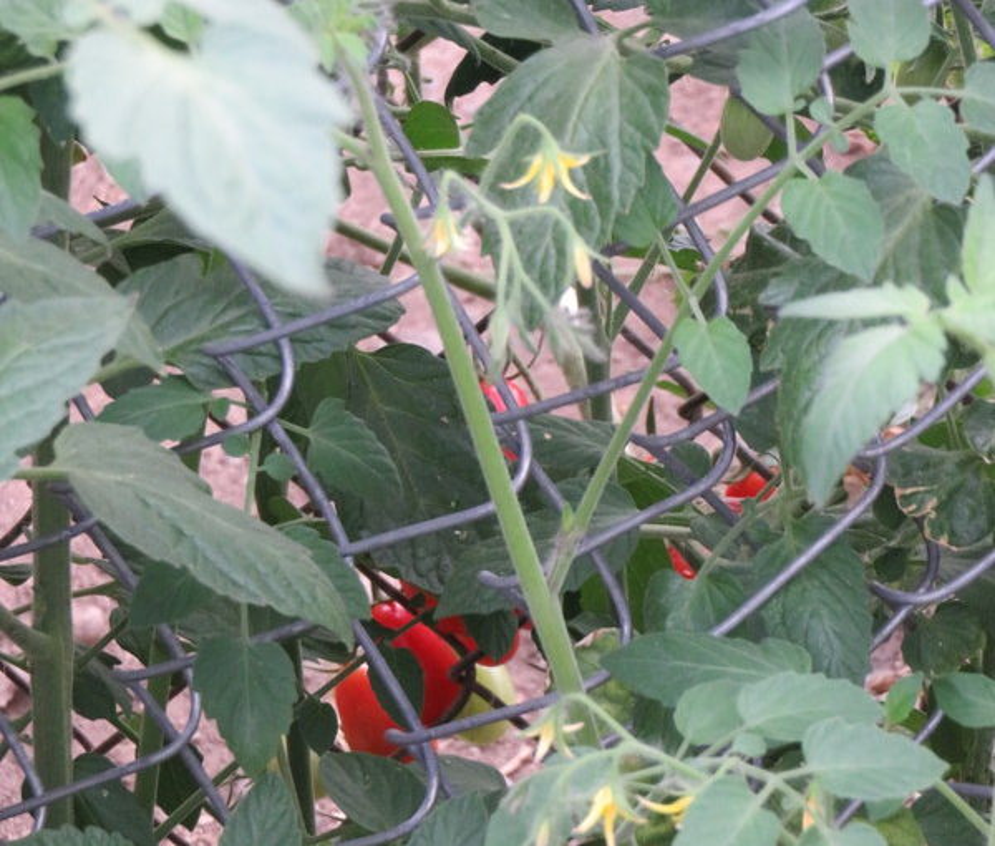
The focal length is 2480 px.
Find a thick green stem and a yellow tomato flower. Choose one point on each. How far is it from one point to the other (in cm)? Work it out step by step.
Thick green stem: at (471, 410), depth ≈ 55.7 cm
Yellow tomato flower: at (551, 173), depth ≈ 53.3 cm
Difference in the image plane ≈ 5.4 cm
Depth difference = 55.7 - 53.3 = 2.4 cm
Straight-line distance = √(difference in the image plane² + depth difference²) = √(5.4² + 2.4²) = 5.9 cm
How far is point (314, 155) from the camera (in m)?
0.39
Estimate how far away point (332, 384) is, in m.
0.80
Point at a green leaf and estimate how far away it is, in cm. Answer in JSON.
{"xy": [191, 523], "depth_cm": 58.4}
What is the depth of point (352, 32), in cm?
52.3
